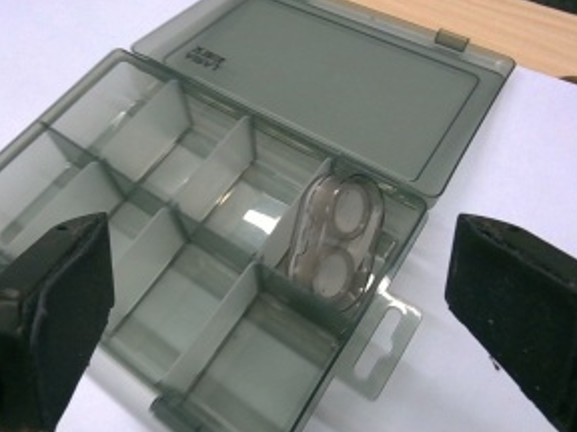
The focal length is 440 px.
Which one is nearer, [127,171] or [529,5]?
[127,171]

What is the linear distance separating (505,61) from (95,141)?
253mm

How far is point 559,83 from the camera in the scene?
0.283 metres

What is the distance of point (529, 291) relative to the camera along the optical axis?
7.9 centimetres

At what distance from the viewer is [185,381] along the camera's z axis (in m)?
0.183

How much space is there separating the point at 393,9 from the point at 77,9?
0.247 meters

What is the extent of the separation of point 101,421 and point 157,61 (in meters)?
0.196

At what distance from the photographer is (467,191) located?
9.83 inches

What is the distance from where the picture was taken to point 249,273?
186 mm

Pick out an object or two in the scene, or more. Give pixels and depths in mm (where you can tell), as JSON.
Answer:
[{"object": "box", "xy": [149, 201], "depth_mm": 215}, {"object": "clear blister pack", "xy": [339, 241]}]

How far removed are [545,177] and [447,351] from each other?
116 mm

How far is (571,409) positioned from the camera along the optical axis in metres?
0.073

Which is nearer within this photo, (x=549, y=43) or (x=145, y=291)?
(x=145, y=291)

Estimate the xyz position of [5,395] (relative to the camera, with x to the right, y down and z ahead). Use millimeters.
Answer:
(-43, 27, 61)

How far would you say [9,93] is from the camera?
28.3 cm

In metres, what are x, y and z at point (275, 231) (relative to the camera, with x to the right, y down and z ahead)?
(-0.006, 0.007, 0.196)

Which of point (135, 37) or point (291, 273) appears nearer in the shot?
point (291, 273)

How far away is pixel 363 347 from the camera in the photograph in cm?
17.5
